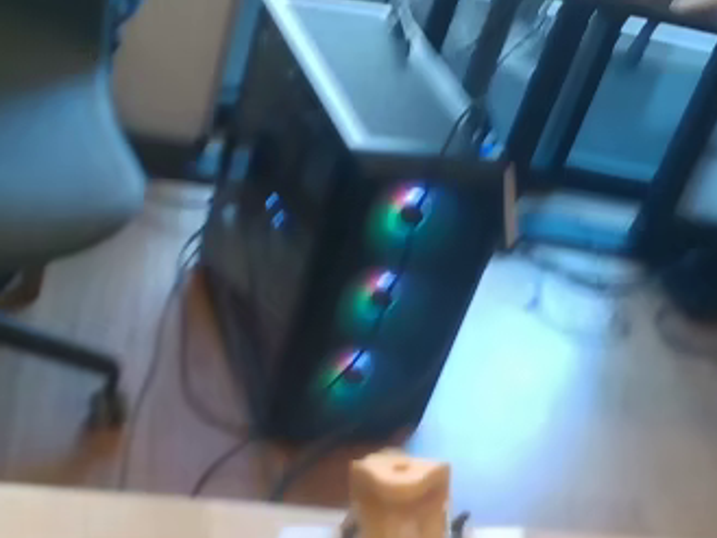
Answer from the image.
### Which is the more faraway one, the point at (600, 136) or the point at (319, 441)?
point at (600, 136)

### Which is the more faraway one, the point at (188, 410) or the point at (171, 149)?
point at (171, 149)

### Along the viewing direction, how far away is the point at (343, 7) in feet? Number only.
6.2

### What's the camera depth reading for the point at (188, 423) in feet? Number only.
5.8

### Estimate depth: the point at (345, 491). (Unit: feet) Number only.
5.7

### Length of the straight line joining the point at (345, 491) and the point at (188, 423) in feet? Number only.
0.7

